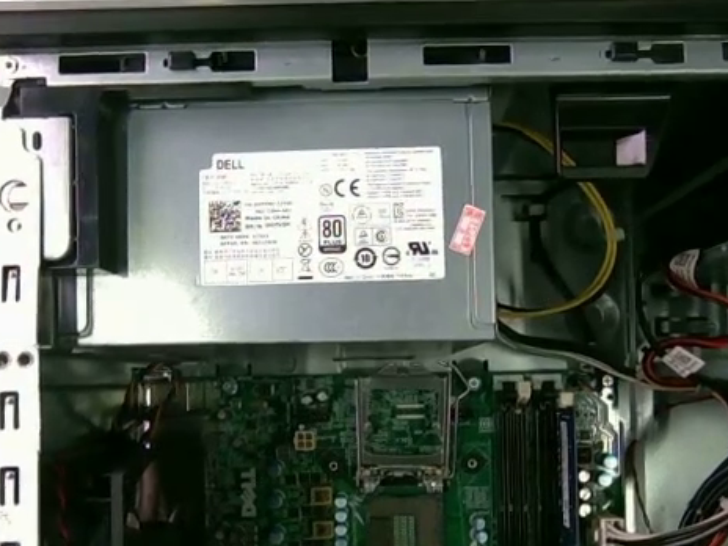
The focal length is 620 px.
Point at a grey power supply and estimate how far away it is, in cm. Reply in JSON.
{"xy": [298, 220], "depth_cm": 19.7}
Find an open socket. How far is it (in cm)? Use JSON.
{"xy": [407, 526], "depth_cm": 33.4}
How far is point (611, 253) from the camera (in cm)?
27.2
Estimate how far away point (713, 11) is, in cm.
18.4
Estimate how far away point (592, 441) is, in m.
0.334
